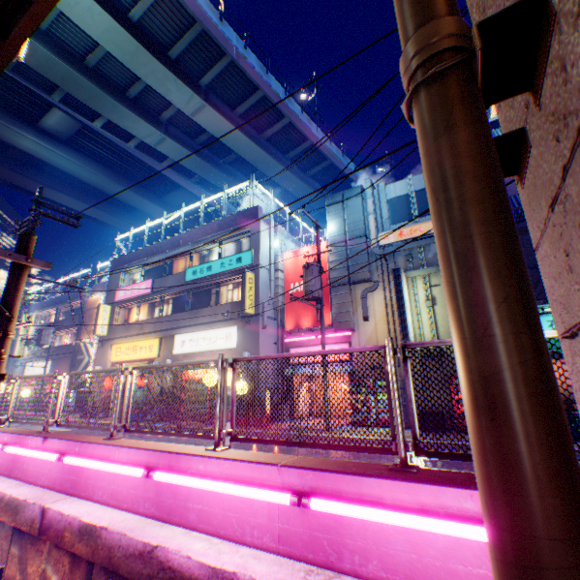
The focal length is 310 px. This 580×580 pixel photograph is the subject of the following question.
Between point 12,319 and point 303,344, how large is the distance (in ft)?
49.7

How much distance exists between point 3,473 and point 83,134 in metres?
34.0

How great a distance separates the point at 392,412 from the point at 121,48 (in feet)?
88.1

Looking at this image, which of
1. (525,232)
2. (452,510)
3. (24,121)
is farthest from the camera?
(24,121)

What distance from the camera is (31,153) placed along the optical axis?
30.7 metres

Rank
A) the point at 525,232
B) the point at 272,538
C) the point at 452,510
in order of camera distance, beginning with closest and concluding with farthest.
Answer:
1. the point at 452,510
2. the point at 272,538
3. the point at 525,232

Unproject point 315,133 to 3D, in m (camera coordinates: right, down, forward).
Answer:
(2.55, -15.72, 31.02)

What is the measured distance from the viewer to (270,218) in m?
20.1

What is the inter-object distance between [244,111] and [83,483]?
28.3 m

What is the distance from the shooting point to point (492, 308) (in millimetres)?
741

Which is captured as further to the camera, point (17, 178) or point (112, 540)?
point (17, 178)

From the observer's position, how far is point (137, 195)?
124ft

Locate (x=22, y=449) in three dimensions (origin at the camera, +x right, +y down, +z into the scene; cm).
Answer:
(-512, 306, 600)

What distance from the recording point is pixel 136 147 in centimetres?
3087

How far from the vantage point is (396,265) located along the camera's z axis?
626 inches

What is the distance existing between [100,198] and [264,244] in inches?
1290

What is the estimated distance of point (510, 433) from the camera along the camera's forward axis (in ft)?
2.19

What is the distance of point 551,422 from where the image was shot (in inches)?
25.8

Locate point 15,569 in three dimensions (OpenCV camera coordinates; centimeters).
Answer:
(-428, 437, 489)

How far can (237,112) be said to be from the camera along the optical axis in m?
26.6

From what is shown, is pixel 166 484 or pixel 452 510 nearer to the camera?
pixel 452 510

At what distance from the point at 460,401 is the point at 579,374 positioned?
1389 cm

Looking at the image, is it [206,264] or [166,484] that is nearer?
[166,484]
